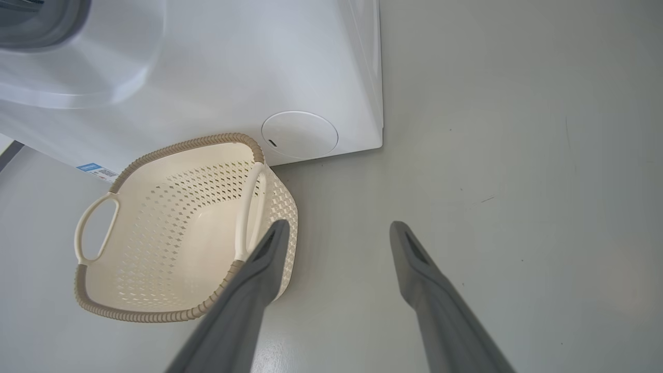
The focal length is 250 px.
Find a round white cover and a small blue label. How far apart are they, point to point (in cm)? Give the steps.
Round white cover: at (299, 134), depth ~ 34.7 cm
Small blue label: at (89, 167), depth ~ 45.5 cm
Difference in the image plane ~ 41.1 cm
Depth difference = 45.5 - 34.7 = 10.8 cm
Distance = sqrt(difference in the image plane**2 + depth difference**2) = sqrt(41.1**2 + 10.8**2) = 42.5 cm
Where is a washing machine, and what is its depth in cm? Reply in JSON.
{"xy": [206, 78], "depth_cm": 26.5}
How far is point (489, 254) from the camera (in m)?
0.28
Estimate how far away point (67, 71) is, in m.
0.28
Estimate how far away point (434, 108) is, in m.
0.39
